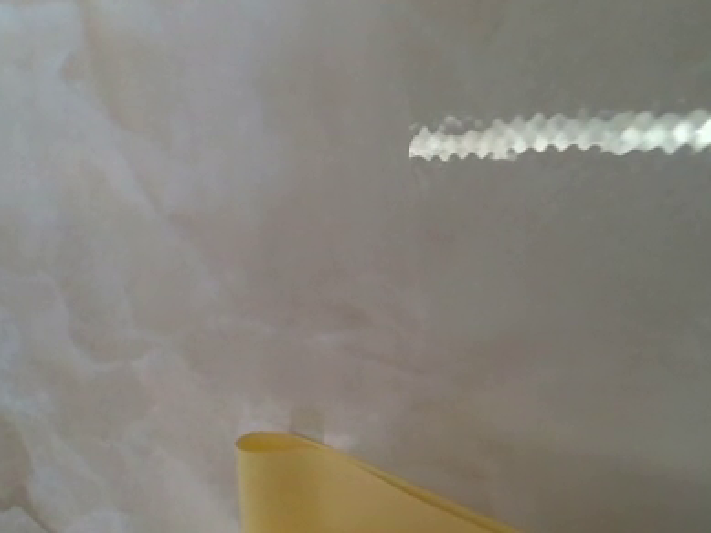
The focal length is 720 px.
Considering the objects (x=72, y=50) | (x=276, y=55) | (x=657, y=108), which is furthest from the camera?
(x=72, y=50)

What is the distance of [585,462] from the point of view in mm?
65

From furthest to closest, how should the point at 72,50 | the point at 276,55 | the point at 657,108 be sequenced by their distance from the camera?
the point at 72,50 > the point at 276,55 > the point at 657,108

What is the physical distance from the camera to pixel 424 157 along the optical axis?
0.068 metres

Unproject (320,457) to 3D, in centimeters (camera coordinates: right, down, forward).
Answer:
(-0.4, 2.3, 8.5)

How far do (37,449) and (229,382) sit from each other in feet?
0.222

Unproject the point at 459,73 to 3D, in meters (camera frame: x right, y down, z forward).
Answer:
(0.009, -0.017, 0.064)

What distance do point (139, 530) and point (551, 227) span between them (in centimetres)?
9.3

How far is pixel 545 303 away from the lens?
0.210 ft

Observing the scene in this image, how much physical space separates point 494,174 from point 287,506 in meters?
0.051

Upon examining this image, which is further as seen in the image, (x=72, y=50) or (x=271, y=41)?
(x=72, y=50)

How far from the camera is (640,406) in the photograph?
61mm

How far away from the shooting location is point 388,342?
76 millimetres

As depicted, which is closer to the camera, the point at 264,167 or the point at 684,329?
the point at 684,329

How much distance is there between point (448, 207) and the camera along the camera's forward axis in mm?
68

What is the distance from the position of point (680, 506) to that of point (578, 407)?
11 millimetres

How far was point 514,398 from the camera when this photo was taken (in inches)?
2.68

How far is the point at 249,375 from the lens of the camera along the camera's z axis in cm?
9.1

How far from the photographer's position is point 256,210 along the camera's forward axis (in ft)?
0.275

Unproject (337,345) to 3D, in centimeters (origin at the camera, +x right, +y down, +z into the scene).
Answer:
(-0.2, 0.9, 8.1)

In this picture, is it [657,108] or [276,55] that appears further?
[276,55]

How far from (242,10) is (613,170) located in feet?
0.141

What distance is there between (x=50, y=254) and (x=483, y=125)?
8.1cm
